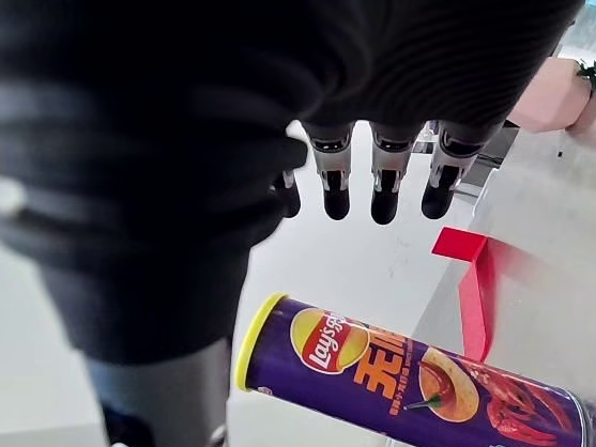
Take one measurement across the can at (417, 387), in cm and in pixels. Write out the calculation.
Actual span ≈ 4.7 cm
Endpoints: (400, 439), (432, 346)
Span in pixels = √((432 - 400)² + (439 - 346)²) = 98 px
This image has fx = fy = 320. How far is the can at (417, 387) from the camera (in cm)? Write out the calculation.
Distance = focal length × actual span / span in pixels = 320 × 4.7 / 98 = 15.3 cm
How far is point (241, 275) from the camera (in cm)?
6.3
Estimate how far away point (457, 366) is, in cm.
16.5
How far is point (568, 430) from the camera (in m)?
0.157
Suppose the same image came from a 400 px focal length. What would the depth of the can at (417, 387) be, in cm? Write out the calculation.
Distance = focal length × actual span / span in pixels = 400 × 4.7 / 98 = 19.2 cm
